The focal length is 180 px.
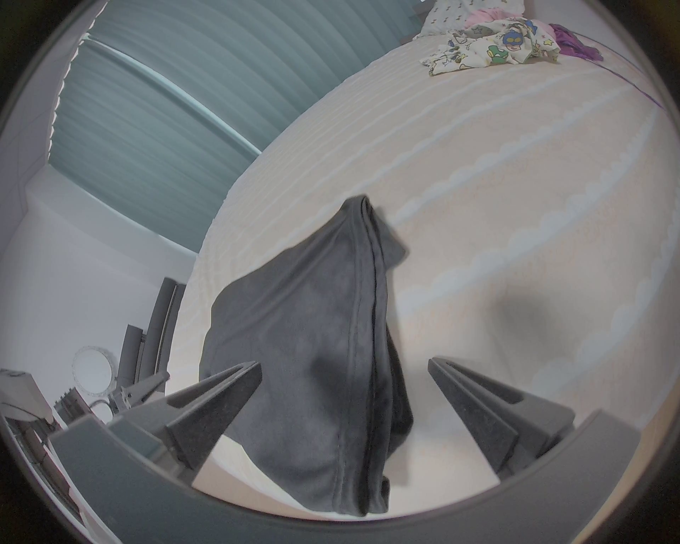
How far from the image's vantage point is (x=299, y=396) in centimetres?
12.3

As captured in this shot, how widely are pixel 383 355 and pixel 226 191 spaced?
6.418 ft

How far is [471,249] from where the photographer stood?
10.5cm

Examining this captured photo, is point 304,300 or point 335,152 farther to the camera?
point 335,152

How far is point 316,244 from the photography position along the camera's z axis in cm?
17.3

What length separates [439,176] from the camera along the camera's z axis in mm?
141

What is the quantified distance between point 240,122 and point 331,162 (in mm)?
1434

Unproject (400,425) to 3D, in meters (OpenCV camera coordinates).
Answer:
(0.033, 0.083, 0.080)

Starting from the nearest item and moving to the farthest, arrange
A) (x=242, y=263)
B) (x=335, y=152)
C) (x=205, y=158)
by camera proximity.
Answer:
(x=335, y=152), (x=242, y=263), (x=205, y=158)

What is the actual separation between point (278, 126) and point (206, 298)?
1.417 m

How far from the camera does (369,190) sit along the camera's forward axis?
19.1 centimetres

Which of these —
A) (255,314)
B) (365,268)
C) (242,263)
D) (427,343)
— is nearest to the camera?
(427,343)

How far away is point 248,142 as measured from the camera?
47.00 inches

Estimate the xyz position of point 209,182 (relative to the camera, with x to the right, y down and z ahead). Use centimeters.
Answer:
(-120.0, -82.5, 137.6)

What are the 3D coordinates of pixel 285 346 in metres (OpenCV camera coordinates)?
(-0.047, 0.065, 0.151)

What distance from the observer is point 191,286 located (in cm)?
61.3

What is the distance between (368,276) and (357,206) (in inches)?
2.40

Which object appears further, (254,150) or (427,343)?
(254,150)

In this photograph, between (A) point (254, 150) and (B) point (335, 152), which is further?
(A) point (254, 150)

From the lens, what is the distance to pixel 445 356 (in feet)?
0.295

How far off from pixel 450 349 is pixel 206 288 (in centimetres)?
54.6

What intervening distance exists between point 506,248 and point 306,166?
363mm

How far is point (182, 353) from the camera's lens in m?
0.410
